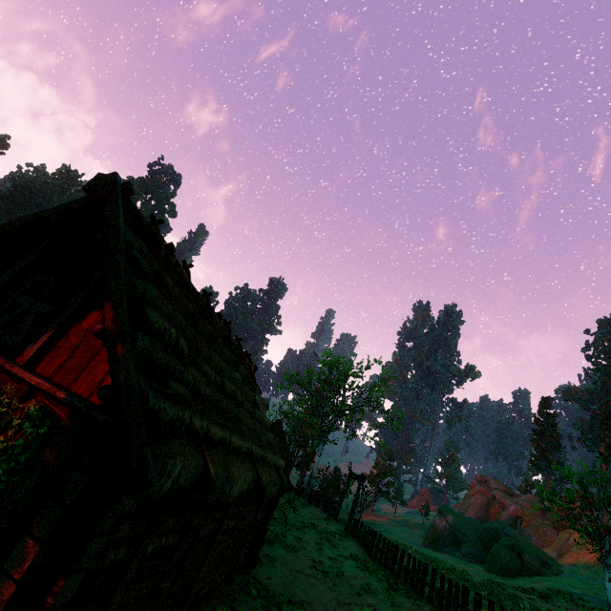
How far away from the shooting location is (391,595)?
12836mm

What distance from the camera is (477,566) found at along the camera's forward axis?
32.3 metres

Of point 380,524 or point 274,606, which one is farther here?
point 380,524

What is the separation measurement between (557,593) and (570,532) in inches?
649

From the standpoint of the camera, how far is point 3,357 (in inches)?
204

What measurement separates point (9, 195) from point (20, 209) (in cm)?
337

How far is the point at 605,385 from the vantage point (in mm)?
59969

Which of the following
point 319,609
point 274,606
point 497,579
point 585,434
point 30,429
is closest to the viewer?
point 30,429

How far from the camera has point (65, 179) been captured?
72188mm

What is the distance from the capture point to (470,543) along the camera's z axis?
114 feet

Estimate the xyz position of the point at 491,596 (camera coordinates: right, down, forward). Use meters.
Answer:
(11.79, 18.45, 19.39)

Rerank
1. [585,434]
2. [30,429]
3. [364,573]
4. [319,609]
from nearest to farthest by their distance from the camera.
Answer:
[30,429]
[319,609]
[364,573]
[585,434]

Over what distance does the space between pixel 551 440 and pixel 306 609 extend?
55479 millimetres

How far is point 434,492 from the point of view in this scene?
7481 centimetres

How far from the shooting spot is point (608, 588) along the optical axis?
19609 mm

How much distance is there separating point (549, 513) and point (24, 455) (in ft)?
186

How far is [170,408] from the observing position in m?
5.02

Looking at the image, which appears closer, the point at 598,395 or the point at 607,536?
the point at 607,536

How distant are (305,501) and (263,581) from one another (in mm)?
19719

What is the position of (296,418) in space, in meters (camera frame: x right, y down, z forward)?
(-1.59, 19.85, 53.59)

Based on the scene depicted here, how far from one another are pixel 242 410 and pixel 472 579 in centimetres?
2604

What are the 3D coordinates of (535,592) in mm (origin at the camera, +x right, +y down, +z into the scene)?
(18460, 23066, 24562)
